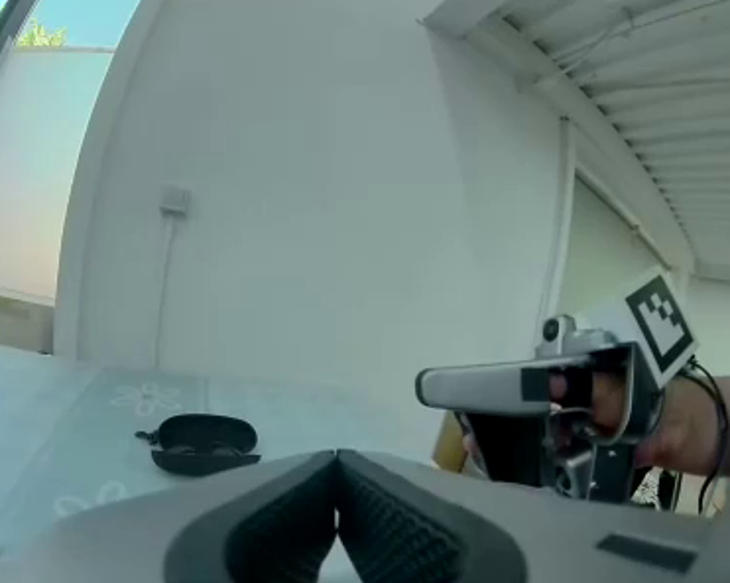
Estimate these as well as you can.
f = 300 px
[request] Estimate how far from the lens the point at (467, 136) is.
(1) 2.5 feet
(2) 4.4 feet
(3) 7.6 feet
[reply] (2)
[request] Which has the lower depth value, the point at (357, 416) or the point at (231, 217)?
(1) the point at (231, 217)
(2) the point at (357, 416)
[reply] (2)
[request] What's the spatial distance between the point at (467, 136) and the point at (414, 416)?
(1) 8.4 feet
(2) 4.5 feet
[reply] (2)
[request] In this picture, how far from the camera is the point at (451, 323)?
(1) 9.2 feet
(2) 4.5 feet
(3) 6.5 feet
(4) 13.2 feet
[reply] (2)
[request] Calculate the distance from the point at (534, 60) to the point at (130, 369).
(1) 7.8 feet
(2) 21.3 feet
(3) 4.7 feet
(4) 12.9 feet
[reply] (1)
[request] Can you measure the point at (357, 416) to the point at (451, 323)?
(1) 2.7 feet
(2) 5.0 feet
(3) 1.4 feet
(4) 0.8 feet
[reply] (1)
